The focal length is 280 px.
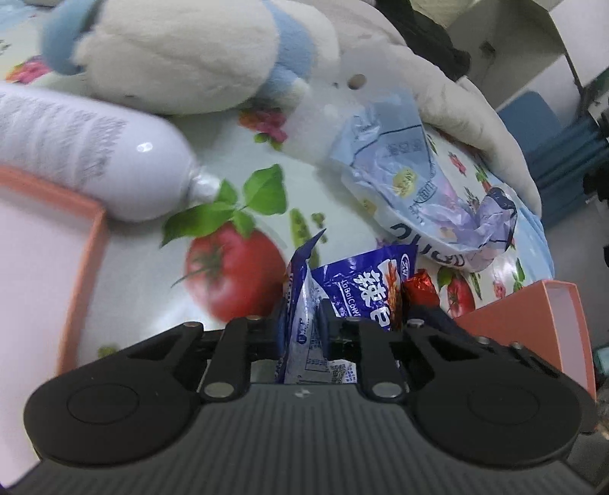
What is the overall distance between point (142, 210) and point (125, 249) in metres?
0.03

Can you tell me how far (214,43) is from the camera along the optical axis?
122 millimetres

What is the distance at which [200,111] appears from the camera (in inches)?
6.30

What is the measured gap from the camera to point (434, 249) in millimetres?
240

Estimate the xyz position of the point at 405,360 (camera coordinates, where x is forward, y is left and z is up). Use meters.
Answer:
(0.087, -0.035, -0.042)

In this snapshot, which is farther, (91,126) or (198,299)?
(198,299)

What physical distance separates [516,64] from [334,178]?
77.59 inches

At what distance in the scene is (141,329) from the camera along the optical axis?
12.8 centimetres

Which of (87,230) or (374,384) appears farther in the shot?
(87,230)

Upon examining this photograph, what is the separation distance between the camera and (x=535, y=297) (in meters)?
0.16

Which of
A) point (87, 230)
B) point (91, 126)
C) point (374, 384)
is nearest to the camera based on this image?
point (374, 384)

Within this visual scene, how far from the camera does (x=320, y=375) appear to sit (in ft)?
0.44

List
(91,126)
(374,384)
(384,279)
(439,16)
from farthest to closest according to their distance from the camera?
(439,16) > (384,279) > (91,126) > (374,384)

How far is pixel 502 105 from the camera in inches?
52.34

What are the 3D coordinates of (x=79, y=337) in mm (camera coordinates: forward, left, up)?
(104, 113, -50)

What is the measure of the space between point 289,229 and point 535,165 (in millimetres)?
2477

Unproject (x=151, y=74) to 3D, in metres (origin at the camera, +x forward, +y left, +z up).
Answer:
(0.117, 0.081, 0.088)

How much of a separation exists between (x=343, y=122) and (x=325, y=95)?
0.03 meters

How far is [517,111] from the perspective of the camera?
1.24 meters

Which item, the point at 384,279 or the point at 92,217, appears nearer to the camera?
the point at 92,217

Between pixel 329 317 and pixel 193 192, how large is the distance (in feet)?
0.30

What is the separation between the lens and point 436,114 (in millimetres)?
428

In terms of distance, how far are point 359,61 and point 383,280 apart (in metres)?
0.20
